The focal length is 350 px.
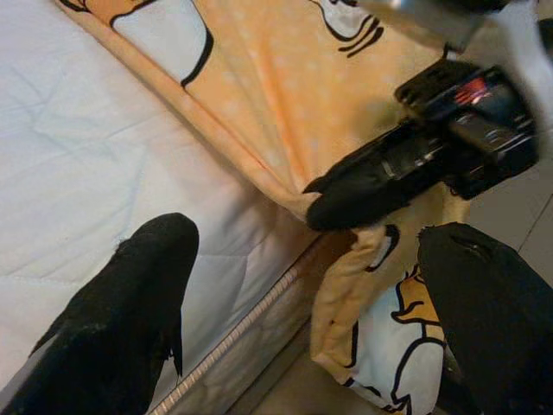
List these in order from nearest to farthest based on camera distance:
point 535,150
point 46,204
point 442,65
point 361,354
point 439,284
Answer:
1. point 439,284
2. point 535,150
3. point 442,65
4. point 46,204
5. point 361,354

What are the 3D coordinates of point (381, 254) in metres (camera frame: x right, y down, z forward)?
(0.054, 0.024, 0.189)

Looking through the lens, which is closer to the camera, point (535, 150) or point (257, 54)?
point (535, 150)

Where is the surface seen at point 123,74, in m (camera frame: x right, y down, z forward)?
(-0.126, -0.108, 0.287)

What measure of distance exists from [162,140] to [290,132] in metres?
0.094

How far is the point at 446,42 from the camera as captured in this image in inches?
5.73

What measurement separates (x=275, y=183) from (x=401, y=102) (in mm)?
77

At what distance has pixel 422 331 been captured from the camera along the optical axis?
40.0cm

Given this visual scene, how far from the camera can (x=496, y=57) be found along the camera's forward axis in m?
0.137

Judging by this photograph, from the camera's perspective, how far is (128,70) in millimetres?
289

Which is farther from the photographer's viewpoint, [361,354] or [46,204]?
[361,354]

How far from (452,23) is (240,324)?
0.781ft

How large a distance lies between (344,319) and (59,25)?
13.81 inches

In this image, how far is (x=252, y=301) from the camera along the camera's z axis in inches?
10.84

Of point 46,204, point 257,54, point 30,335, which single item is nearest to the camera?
point 30,335

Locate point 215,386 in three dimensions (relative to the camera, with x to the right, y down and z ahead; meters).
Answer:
(-0.055, 0.154, 0.309)

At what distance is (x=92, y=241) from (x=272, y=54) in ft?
0.605

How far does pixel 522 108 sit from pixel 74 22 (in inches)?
14.13

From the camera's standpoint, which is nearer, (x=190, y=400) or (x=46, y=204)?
(x=46, y=204)

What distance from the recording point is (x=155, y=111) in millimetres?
269

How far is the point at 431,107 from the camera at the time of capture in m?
0.145

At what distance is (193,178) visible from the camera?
0.243 meters

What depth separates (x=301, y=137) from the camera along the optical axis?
0.234m
